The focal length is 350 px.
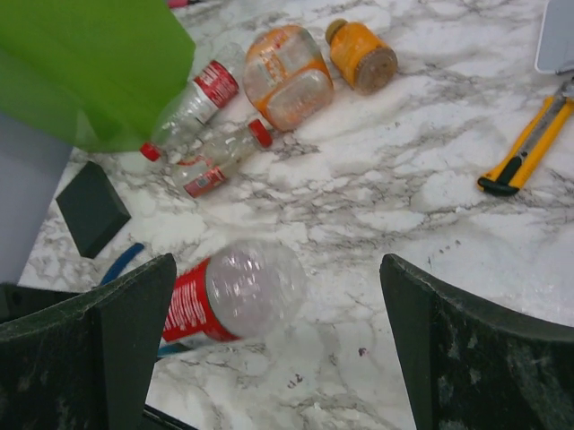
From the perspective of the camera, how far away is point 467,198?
1.254 feet

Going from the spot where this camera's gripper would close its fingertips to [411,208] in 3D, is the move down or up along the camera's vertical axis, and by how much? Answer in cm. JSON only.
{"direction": "up", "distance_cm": 3.0}

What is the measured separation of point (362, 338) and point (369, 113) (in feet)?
0.93

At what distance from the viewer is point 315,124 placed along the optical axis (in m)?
0.49

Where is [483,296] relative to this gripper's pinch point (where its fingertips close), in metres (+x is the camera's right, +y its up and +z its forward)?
(0.199, -0.059, 0.198)

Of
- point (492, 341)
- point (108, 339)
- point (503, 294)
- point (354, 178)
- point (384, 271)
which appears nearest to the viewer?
point (492, 341)

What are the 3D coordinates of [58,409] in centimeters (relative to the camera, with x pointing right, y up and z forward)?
(-5.1, -4.2, 7.7)

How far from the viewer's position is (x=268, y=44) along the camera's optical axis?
1.683 ft

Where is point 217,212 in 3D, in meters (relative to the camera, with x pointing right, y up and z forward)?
(-0.106, 0.007, 0.514)

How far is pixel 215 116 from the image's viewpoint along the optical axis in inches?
22.82

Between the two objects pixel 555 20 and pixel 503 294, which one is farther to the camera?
pixel 555 20

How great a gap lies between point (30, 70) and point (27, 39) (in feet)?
0.11

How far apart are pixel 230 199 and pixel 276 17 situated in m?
0.33

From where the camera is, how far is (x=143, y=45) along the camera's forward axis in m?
0.54

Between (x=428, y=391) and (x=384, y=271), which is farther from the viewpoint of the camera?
(x=384, y=271)

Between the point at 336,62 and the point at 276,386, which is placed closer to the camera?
the point at 276,386

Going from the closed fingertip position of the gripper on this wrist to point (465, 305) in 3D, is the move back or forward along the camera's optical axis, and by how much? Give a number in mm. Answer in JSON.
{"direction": "back", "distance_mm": 61}

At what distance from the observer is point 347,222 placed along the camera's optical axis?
43.0cm

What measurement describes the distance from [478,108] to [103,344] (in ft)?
1.46

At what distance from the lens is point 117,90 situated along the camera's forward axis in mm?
500

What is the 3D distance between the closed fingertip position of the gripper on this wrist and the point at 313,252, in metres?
0.29

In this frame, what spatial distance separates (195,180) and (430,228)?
308 millimetres

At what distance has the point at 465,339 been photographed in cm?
7.7

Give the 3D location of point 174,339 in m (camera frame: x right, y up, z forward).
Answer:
(-0.077, -0.082, 0.233)

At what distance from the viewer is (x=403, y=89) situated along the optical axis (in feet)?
1.50

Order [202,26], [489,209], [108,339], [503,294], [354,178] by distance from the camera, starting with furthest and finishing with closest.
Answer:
1. [202,26]
2. [354,178]
3. [489,209]
4. [503,294]
5. [108,339]

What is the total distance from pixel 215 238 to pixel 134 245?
14.6cm
